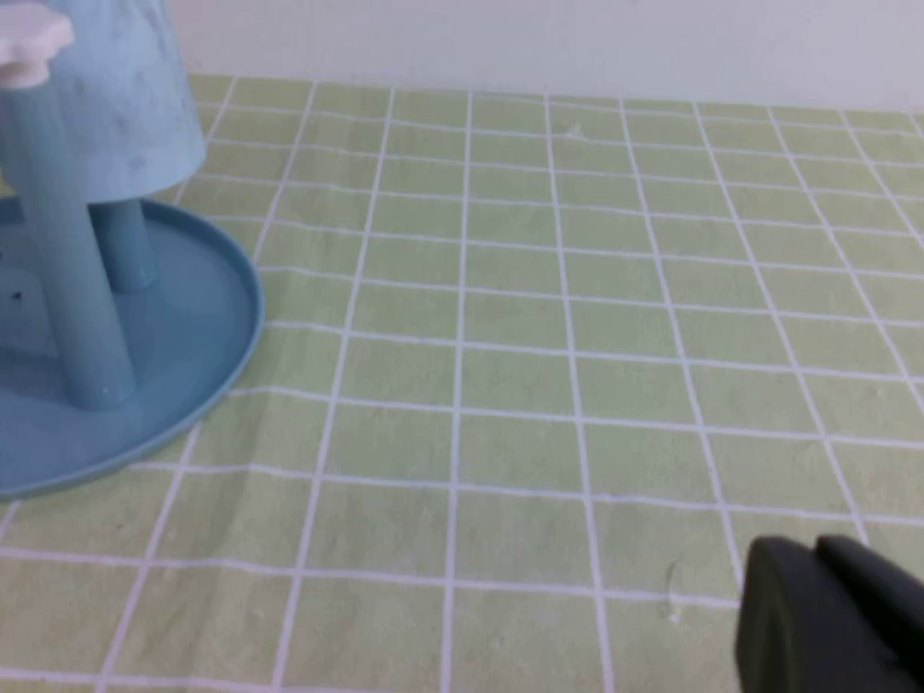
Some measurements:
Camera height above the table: 0.241 m
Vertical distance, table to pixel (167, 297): 0.000 m
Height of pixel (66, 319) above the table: 0.042 m
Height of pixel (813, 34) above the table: 0.049 m
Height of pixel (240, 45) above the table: 0.016 m
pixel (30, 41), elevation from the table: 0.140 m
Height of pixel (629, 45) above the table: 0.034 m
